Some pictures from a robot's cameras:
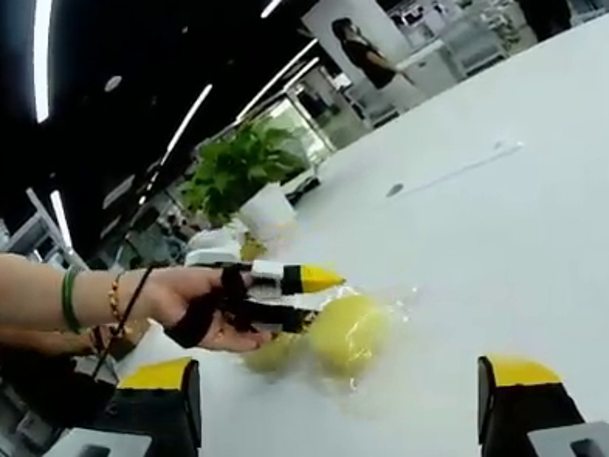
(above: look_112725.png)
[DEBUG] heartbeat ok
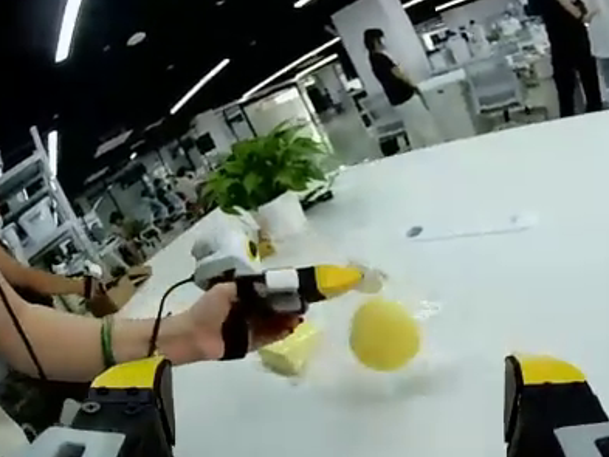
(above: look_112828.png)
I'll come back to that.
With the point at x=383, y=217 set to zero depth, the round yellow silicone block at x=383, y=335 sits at -50 cm.
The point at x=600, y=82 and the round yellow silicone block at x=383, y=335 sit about 298 cm from each other.
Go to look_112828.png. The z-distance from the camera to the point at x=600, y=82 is 164 cm.
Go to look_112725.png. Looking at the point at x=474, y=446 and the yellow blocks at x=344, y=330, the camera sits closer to the point at x=474, y=446.
